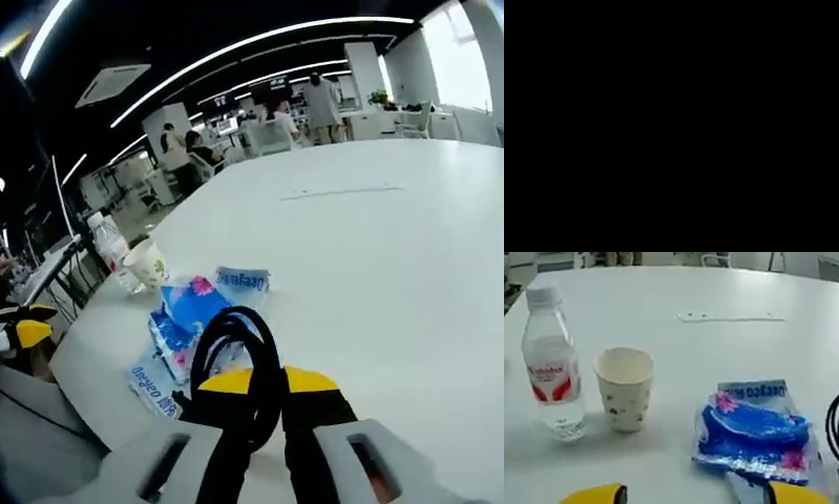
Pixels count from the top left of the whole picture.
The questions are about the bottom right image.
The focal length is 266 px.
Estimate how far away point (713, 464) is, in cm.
26.2
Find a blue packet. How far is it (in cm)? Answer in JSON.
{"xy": [753, 435], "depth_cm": 28.8}
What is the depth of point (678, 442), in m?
0.30
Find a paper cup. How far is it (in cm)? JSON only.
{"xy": [623, 387], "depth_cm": 25.7}
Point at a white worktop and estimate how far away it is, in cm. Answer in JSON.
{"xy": [790, 340], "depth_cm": 58.1}
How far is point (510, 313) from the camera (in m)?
0.56
